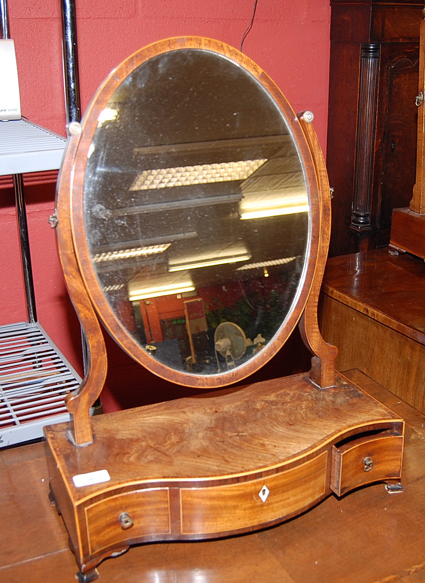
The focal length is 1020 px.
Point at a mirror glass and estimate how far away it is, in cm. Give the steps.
Location: (195, 211)
Edges: (181, 50), (211, 372)
Span in the image = √((211 - 181)² + (372 - 50)²) = 323 px
True span ≈ 40.5 cm
Distance from the camera = focal length · true span / span in the image = 1020 · 40.5 / 323 = 127.9 cm
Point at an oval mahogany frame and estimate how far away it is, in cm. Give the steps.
Location: (78, 223)
Edges: (174, 39), (197, 386)
Span in the image = √((197 - 174)² + (386 - 39)²) = 348 px
True span ≈ 42.7 cm
Distance from the camera = focal length · true span / span in the image = 1020 · 42.7 / 348 = 125.2 cm
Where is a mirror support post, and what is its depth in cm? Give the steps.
Location: (79, 303)
Edges: (70, 126), (91, 440)
Span in the image = √((91 - 70)² + (440 - 126)²) = 315 px
True span ≈ 38.9 cm
Distance from the camera = focal length · true span / span in the image = 1020 · 38.9 / 315 = 126.0 cm
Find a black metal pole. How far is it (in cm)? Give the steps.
Location: (25, 248)
Edges: (16, 174), (33, 322)
Span in the image = √((33 - 16)² + (322 - 174)²) = 149 px
True span ≈ 25.8 cm
Distance from the camera = focal length · true span / span in the image = 1020 · 25.8 / 149 = 176.6 cm
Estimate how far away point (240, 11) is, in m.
1.97
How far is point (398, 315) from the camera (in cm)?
173.4
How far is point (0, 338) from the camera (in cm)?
176.0
